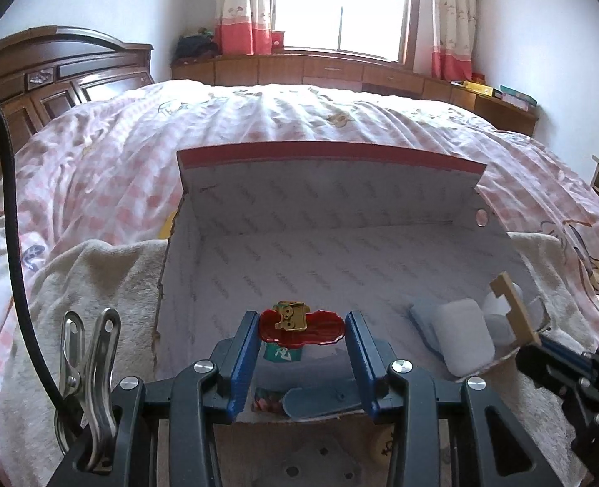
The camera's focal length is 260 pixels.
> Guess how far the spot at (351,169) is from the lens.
~19.6 centimetres.
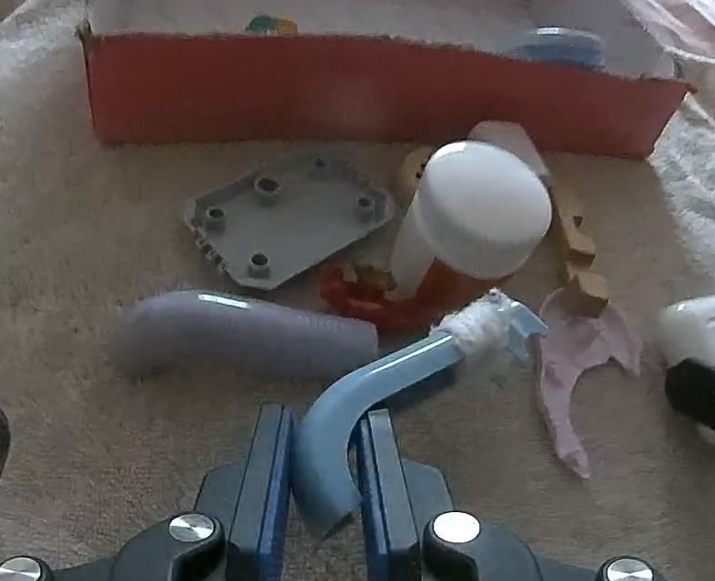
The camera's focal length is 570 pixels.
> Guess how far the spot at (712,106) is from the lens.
~35.6 centimetres.
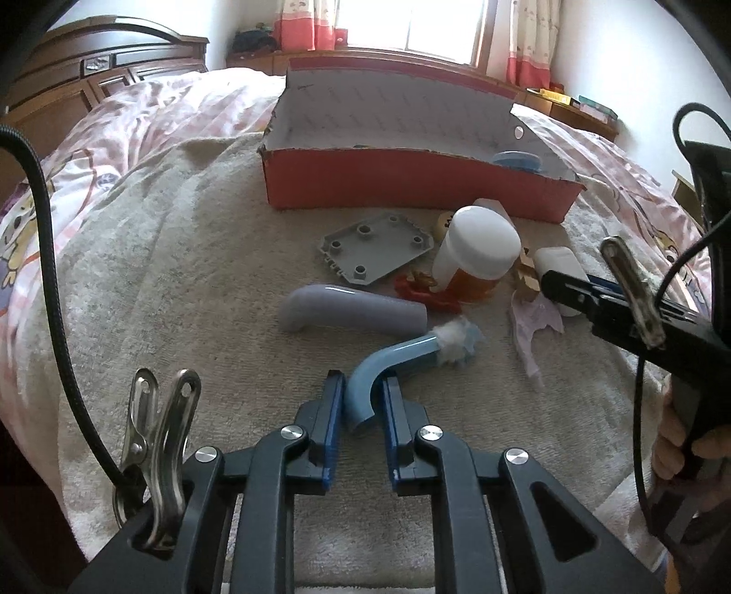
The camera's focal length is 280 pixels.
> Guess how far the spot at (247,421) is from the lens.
~11.0 centimetres.
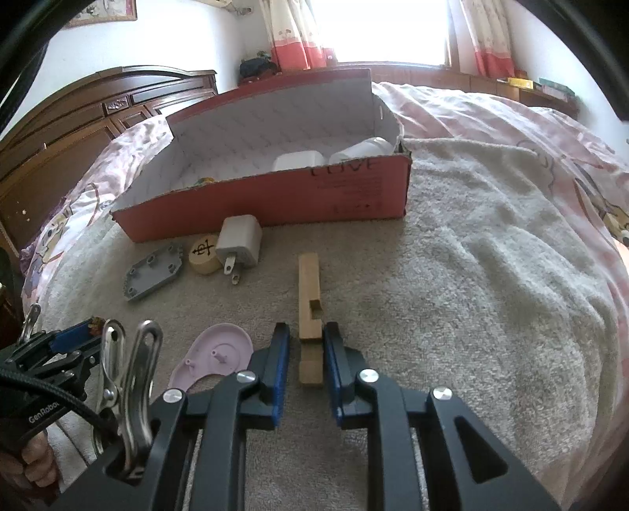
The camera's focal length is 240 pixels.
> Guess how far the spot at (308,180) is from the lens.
~14.5 centimetres.
